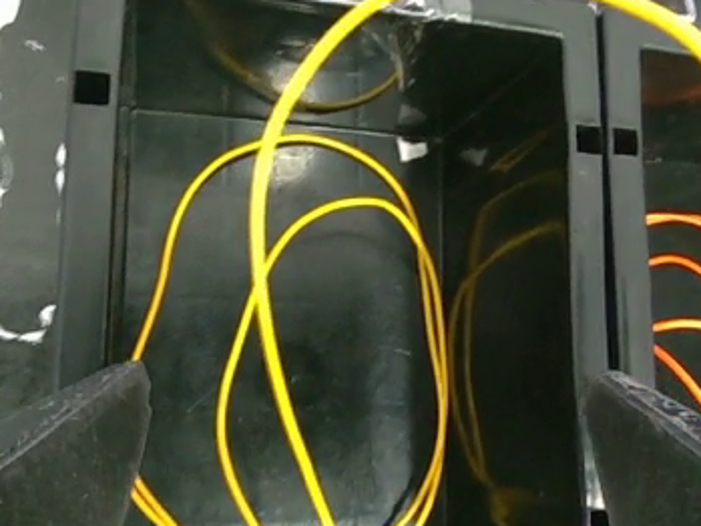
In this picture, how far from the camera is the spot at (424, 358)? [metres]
0.245 m
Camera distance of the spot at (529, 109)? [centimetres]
19.8 cm
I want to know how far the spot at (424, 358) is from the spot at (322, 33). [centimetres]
10.8 cm
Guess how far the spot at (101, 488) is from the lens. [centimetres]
13.2 cm
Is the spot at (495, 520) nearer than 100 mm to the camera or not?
no
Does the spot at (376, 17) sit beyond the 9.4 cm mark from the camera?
yes
